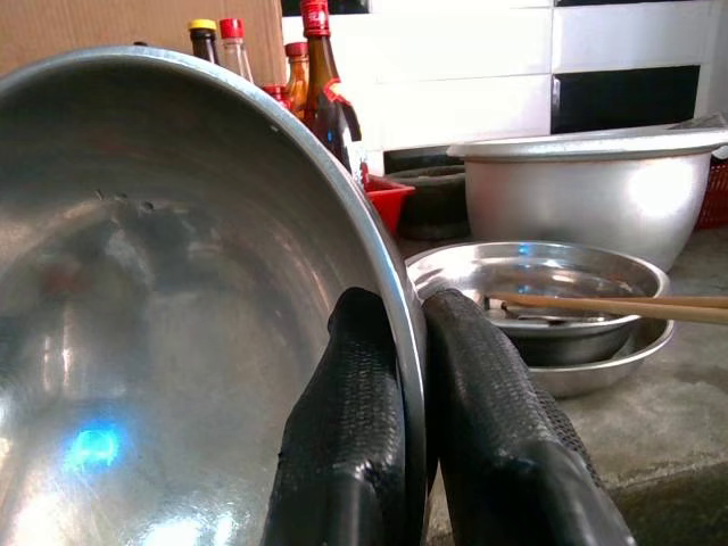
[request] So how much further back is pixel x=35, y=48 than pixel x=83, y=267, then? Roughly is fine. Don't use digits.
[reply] four hundred forty-five millimetres
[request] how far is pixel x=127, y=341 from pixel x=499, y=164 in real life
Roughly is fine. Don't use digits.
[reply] three hundred forty-three millimetres
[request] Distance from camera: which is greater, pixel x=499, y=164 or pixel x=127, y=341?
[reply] pixel x=499, y=164
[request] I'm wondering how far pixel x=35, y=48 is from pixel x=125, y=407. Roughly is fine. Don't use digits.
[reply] six hundred forty-eight millimetres
